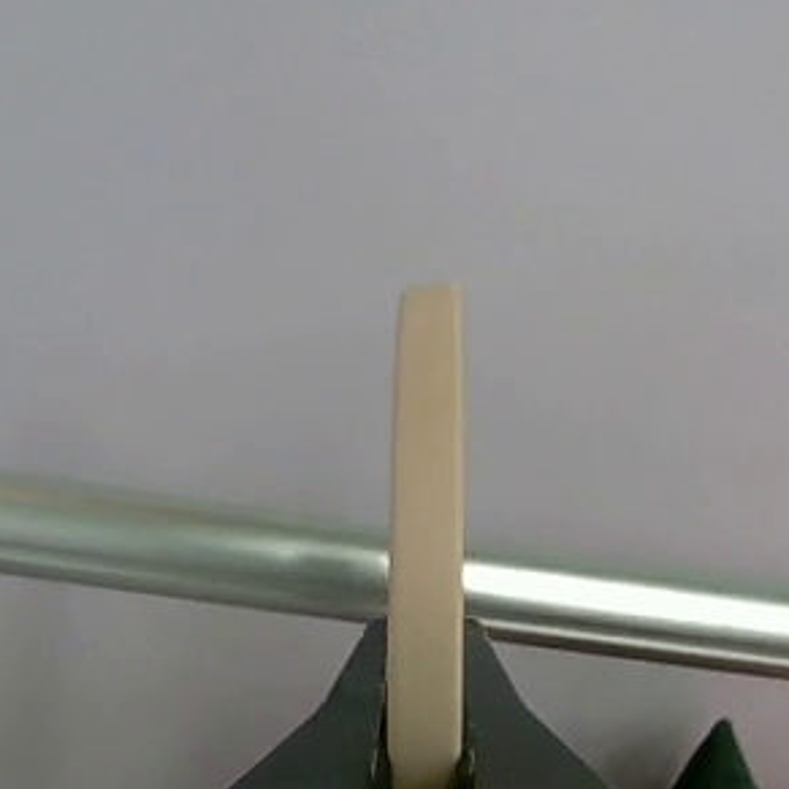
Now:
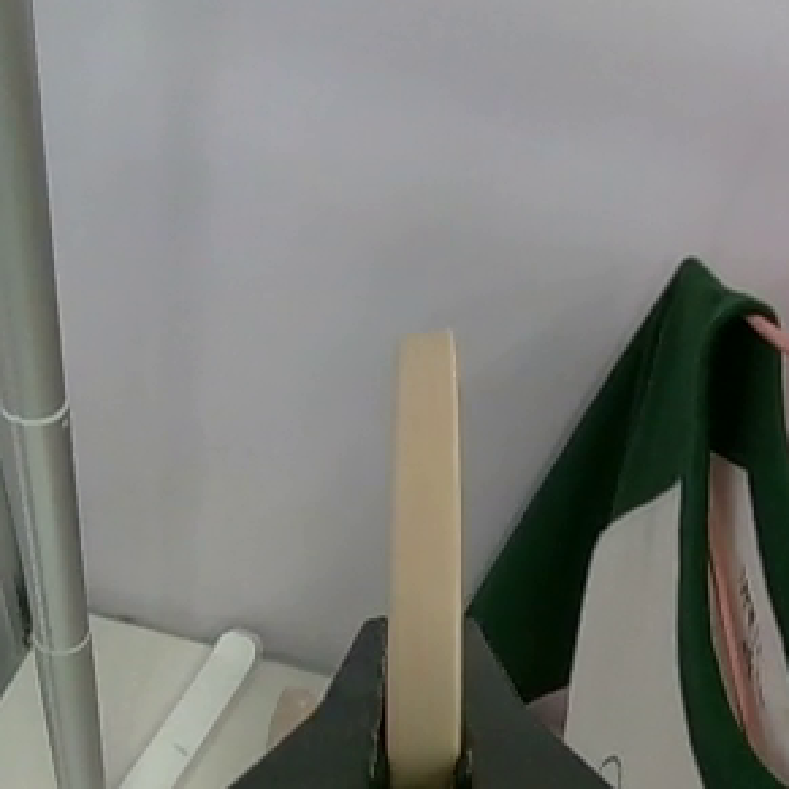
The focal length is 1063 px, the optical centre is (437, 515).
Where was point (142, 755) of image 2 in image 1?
out of view
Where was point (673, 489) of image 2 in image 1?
out of view
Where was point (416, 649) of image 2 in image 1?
moved
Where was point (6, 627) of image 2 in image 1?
out of view
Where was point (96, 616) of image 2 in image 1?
out of view
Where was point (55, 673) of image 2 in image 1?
out of view
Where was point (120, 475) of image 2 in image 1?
out of view
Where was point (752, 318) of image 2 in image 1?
out of view
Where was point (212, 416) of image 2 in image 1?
out of view
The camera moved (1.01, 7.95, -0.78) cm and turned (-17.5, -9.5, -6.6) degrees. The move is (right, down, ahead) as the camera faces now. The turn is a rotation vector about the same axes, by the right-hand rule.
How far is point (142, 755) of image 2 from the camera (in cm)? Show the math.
In image 1: out of view, so can't triangulate
Depth ~ 67.0 cm
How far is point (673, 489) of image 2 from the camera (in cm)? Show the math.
In image 1: out of view, so can't triangulate
Depth ~ 38.3 cm
